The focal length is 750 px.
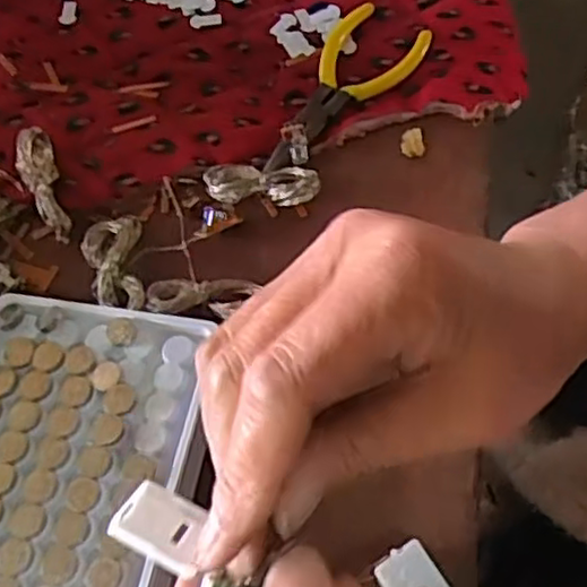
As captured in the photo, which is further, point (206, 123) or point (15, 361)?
point (206, 123)

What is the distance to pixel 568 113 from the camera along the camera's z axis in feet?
2.257

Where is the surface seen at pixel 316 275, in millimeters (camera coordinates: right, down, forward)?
(6, -5, 209)

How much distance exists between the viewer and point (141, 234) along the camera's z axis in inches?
14.23

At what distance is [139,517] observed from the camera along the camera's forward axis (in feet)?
0.742

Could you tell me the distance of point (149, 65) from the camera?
40.2 cm

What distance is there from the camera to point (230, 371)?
0.662ft

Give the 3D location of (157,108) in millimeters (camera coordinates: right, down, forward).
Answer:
(-69, -95, 387)

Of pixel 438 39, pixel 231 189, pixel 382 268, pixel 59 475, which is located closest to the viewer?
pixel 382 268

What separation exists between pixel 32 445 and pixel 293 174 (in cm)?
15.6

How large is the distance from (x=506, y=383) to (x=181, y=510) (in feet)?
0.328

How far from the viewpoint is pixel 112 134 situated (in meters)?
0.381

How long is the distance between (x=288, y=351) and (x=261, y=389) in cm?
1.1

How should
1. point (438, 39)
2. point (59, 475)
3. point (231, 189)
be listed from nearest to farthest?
point (59, 475) → point (231, 189) → point (438, 39)

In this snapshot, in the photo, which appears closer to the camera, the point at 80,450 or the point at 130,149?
the point at 80,450

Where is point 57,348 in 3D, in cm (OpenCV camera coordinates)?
(-9.1, 2.1, 30.8)

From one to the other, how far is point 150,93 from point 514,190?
0.506 m

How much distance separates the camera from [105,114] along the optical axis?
0.387m

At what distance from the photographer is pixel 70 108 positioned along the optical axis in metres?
0.393

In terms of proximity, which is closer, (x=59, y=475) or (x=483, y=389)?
(x=483, y=389)

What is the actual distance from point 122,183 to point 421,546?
0.212 metres

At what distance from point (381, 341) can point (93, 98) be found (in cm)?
26.3

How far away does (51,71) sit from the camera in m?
0.406
